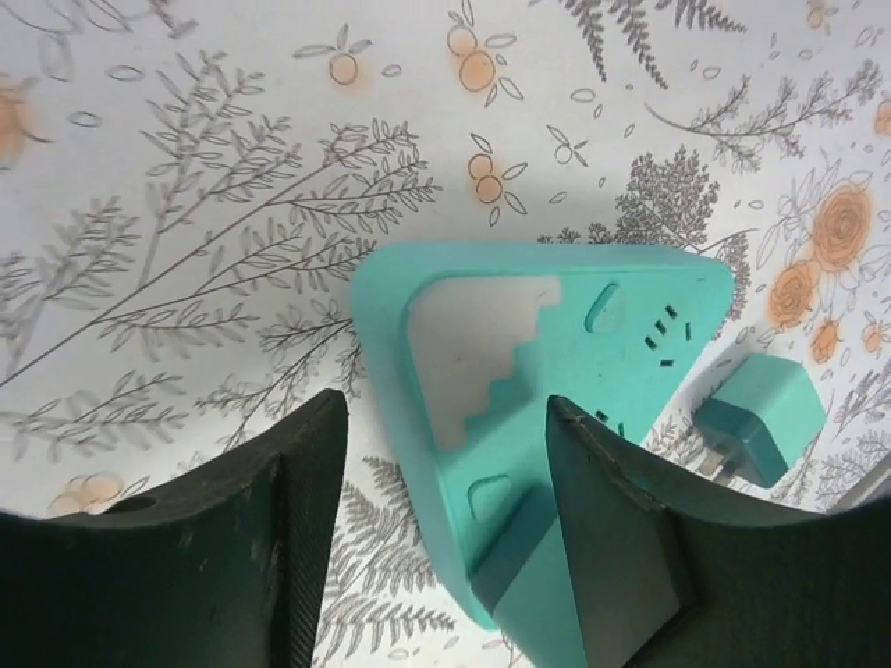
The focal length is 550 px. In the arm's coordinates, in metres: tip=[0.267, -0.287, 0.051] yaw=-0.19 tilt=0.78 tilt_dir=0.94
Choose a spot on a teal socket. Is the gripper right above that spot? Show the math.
Teal socket: at (557, 377)
Going straight down, the gripper lands at: (444, 403)
Offset right in the image ≈ 0.035 m
Offset up in the image ≈ 0.004 m
Image right, in the arm's axes = (cos(yaw), sin(yaw)) = (cos(-0.19), sin(-0.19)) = (0.982, -0.189)
Image up, in the arm's axes = (-sin(yaw), cos(yaw)) = (0.189, 0.982)
Move = offset right * image right + offset up * image up = 0.035 * (0.982, -0.189) + 0.004 * (0.189, 0.982) = (0.035, -0.003) m
Target = tip + move = (0.267, -0.287) + (0.035, -0.003) = (0.302, -0.290) m
Length of the move = sqrt(0.035^2 + (-0.003)^2) = 0.035 m
Lined up (within 0.02 m)? 0.035 >= 0.02, so no
